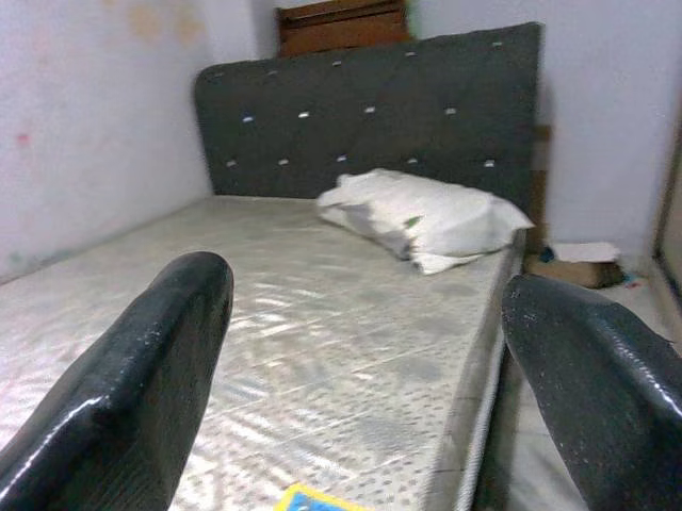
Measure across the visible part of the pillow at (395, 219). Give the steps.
Physical span ≈ 59.7 cm
Edge pixels: (316, 202), (508, 243)
Apparent span = √((508 − 316)² + (243 − 202)²) = 196 px
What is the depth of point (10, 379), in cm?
71.5
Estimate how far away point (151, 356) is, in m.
0.064
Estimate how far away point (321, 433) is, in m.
0.513
